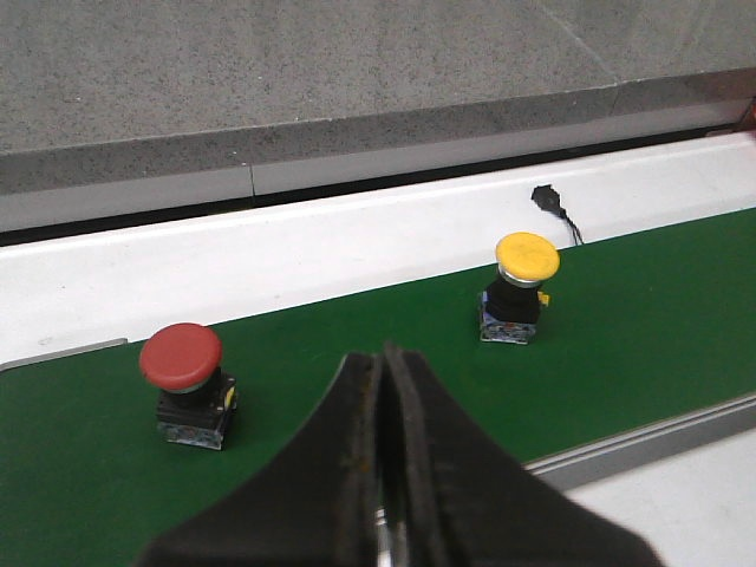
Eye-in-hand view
the red button located at <182, 353> est. width (centimetres) = 3.7
farther from lens, the green conveyor belt or the yellow button located at <526, 254> = green conveyor belt
the yellow button located at <526, 254> span across (centimetres) = 3.5
the red button located at <182, 353>–the green conveyor belt located at <646, 337> distance (centimetres) = 30.0
